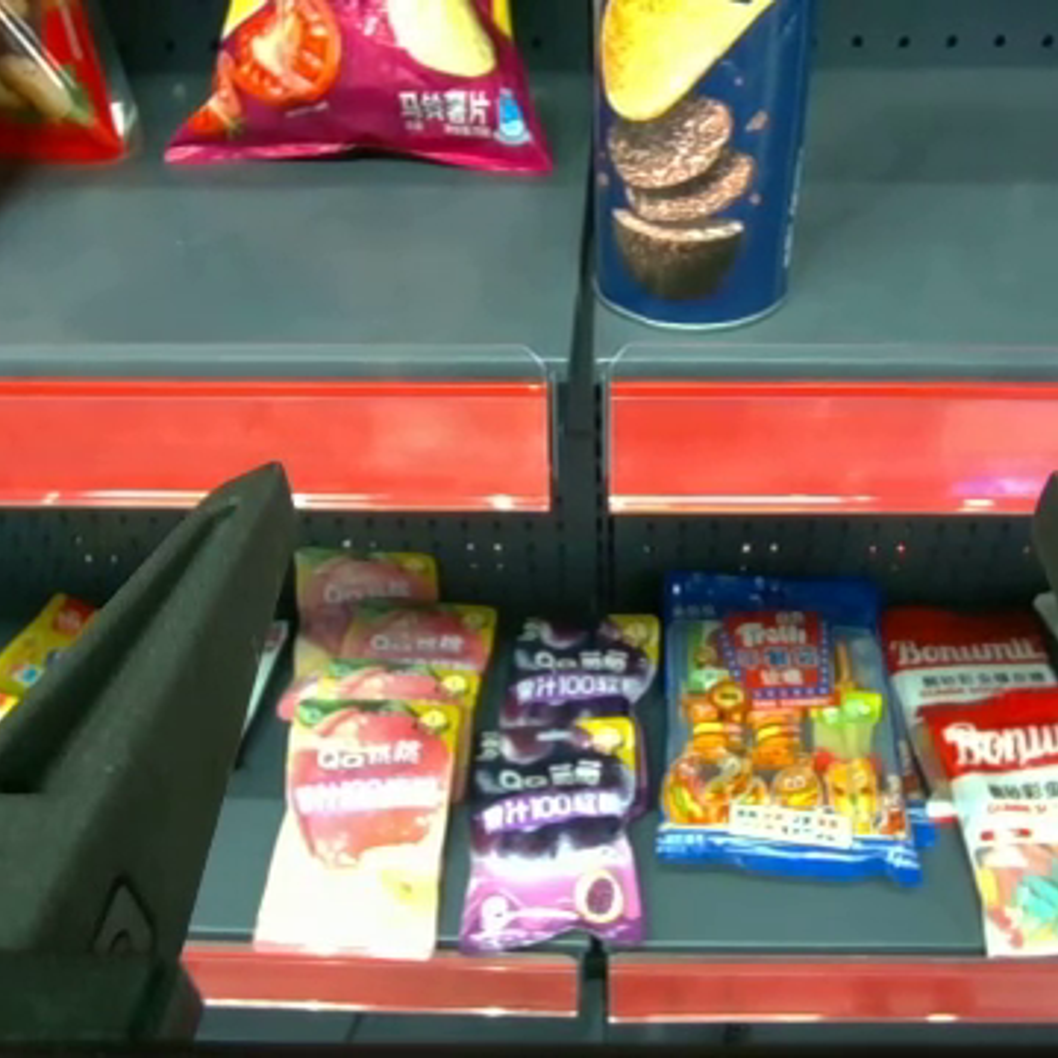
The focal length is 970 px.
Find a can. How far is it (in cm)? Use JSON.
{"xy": [700, 104], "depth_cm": 26.9}
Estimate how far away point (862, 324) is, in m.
0.319
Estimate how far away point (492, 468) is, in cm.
30.0
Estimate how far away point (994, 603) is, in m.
0.765
